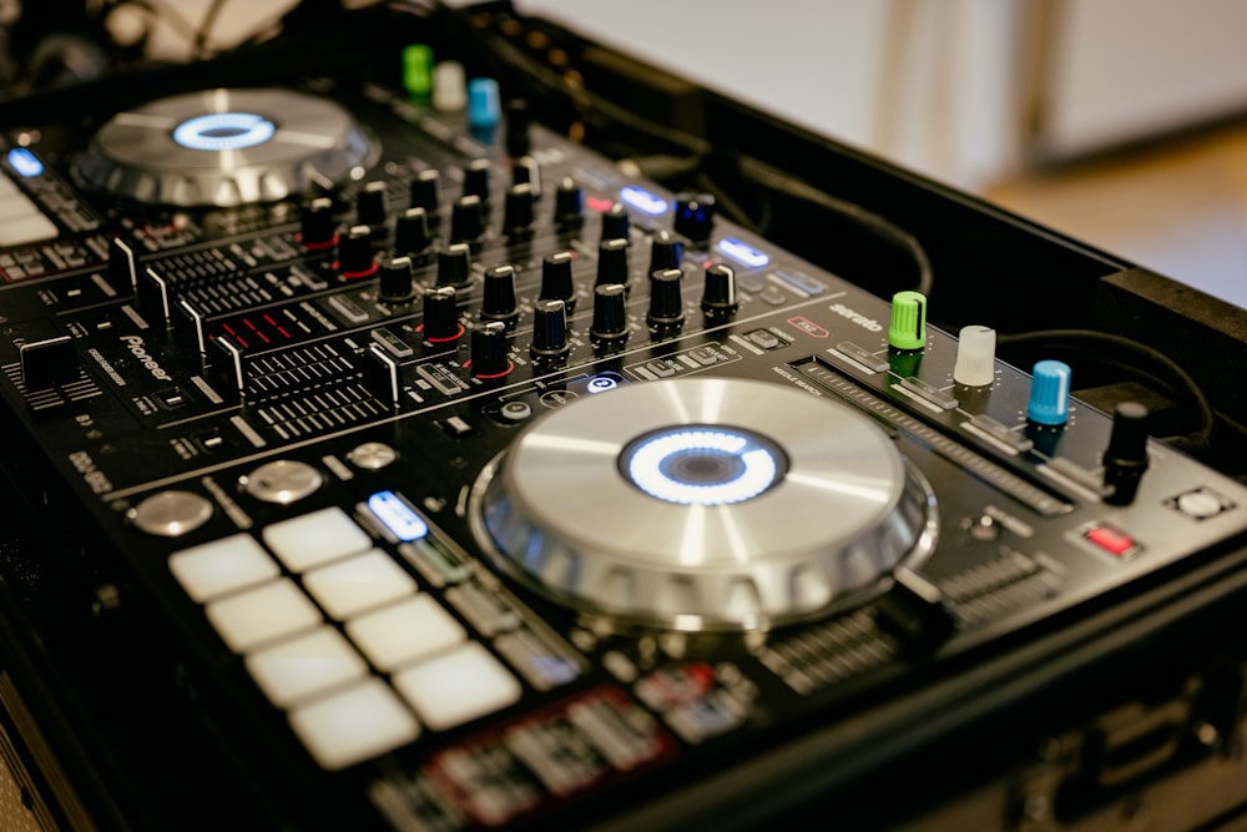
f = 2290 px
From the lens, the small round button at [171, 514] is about 28.8 inches away.
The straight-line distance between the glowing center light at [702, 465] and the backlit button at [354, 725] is 5.8 inches.
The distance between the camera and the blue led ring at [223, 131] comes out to 41.1 inches.
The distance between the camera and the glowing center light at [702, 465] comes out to 28.6 inches.
